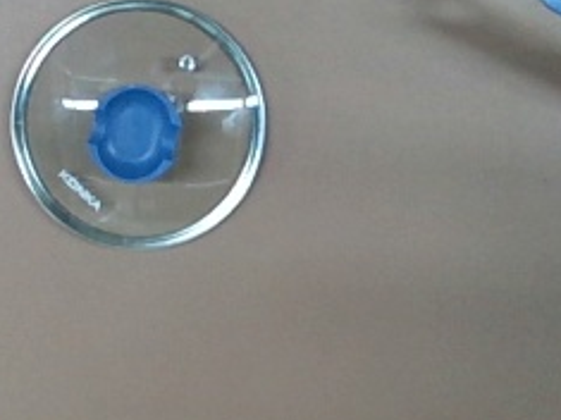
Pushed sideways the long way to the frame's border, which border does the blue knob hit, left or right? Answer: right
To centre the blue knob, which direction would be productive to pan, left or right? Answer: left
